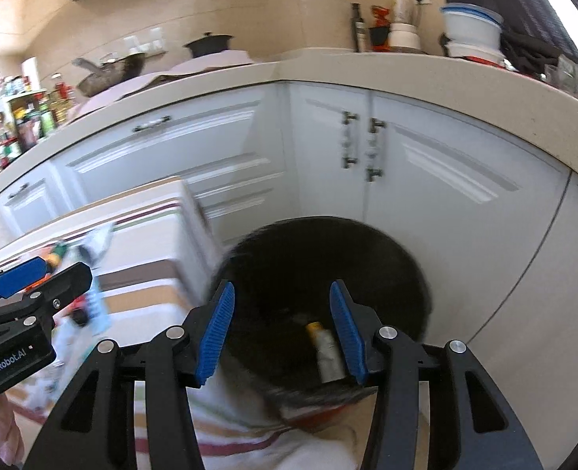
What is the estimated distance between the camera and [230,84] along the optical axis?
1.925 ft

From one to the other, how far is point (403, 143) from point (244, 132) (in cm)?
52.0

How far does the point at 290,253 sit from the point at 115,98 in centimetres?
69.0

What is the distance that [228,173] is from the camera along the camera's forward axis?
2.522 feet

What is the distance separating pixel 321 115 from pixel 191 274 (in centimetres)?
47.8

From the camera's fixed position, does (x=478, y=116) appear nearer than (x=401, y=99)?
Yes

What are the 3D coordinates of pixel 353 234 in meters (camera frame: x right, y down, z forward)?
(0.099, -0.001, 0.365)

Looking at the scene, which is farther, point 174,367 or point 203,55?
point 203,55

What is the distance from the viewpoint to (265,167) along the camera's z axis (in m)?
0.805

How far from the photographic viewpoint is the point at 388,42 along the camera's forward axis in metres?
0.594

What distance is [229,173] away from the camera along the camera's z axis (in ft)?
2.519

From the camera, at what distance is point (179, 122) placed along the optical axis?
1.993 ft

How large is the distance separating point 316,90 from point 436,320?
566 mm

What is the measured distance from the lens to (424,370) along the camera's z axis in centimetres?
6.4

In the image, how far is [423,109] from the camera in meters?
0.267

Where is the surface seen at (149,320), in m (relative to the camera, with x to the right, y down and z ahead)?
(-0.119, 0.074, 0.175)

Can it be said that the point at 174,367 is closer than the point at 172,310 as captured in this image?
Yes
